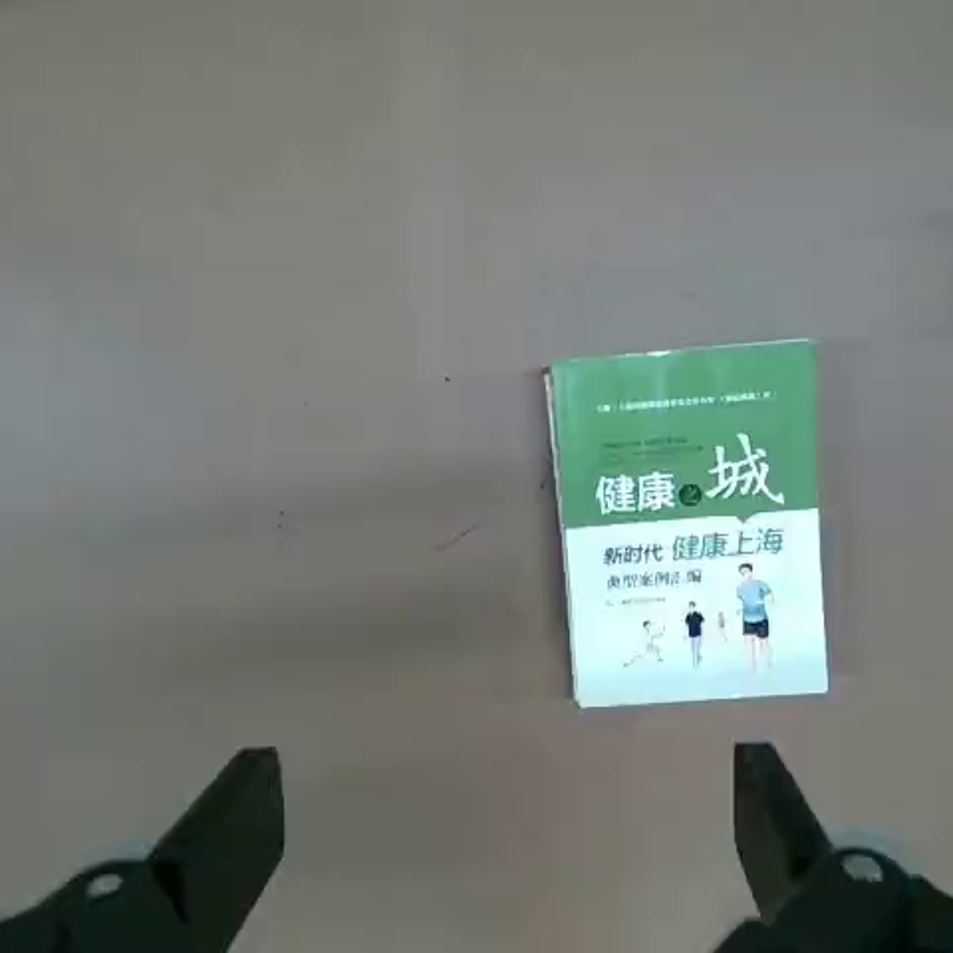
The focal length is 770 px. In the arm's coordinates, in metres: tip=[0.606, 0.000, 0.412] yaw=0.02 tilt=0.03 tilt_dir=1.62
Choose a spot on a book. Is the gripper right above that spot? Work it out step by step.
Book: pixel (683, 447)
Spot straight below the gripper: (547, 506)
Offset right in the image ≈ 0.091 m
Offset up in the image ≈ 0.044 m
Image right, in the arm's axes = (cos(yaw), sin(yaw)) = (cos(0.02), sin(0.02)) = (1.000, 0.020)
Image up, in the arm's axes = (-sin(yaw), cos(yaw)) = (-0.020, 1.000)
Move = offset right * image right + offset up * image up = 0.091 * (1.000, 0.020) + 0.044 * (-0.020, 1.000) = (0.090, 0.046) m
New position = tip + move = (0.606, 0.000) + (0.090, 0.046) = (0.696, 0.046) m
Length of the move = sqrt(0.090^2 + 0.046^2) = 0.101 m
Lined up (within 0.02 m)? 0.101 >= 0.02, so no
